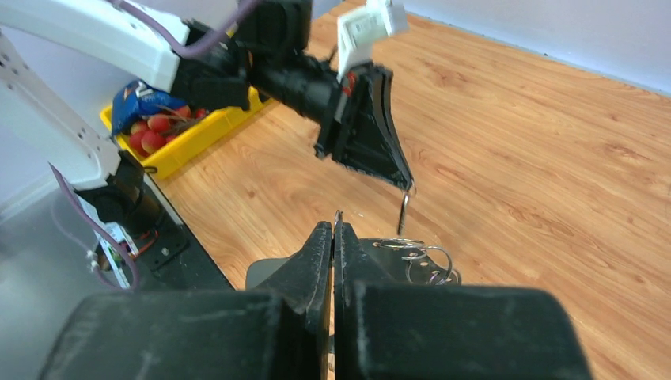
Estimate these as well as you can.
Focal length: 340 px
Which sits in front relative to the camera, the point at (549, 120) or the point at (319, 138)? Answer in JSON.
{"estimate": "point at (319, 138)"}

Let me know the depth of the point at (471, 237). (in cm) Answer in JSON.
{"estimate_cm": 47.4}

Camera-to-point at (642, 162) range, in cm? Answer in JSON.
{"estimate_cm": 49.2}

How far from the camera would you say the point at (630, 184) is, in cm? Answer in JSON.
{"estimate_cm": 47.6}

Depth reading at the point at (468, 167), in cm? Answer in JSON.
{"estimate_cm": 54.3}

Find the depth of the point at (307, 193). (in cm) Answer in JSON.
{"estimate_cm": 57.3}

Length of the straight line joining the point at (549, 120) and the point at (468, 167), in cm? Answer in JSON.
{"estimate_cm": 17.1}

